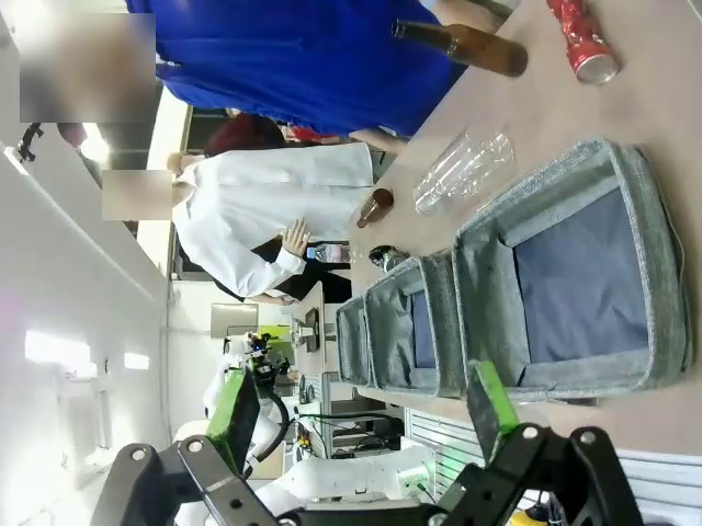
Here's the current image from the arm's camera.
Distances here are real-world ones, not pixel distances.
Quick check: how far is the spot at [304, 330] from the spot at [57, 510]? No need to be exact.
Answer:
around 7 ft
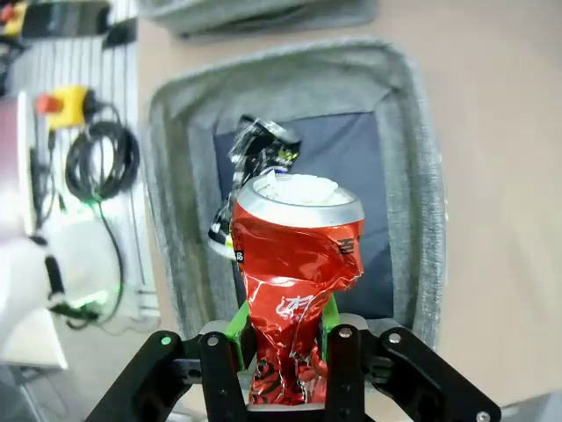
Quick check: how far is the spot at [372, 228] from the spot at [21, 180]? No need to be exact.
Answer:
around 2 ft
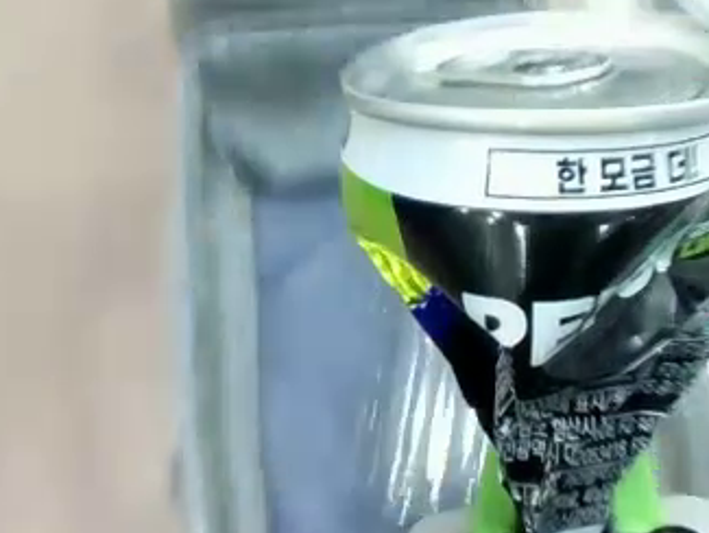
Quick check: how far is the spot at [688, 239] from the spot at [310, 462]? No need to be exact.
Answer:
around 1 ft
